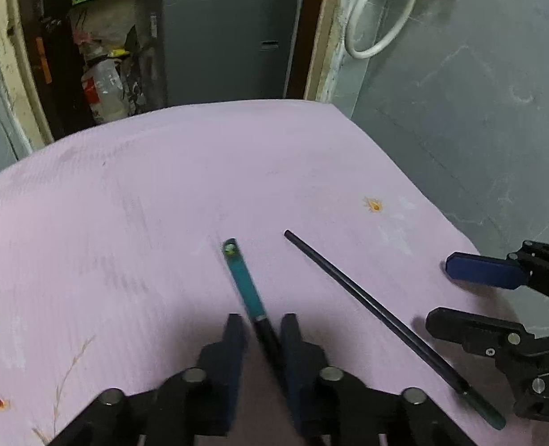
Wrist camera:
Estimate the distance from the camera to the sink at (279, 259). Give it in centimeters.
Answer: Not in the image
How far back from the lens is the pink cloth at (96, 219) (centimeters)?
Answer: About 13.8 cm
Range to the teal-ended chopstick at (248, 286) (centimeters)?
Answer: About 13.0 cm
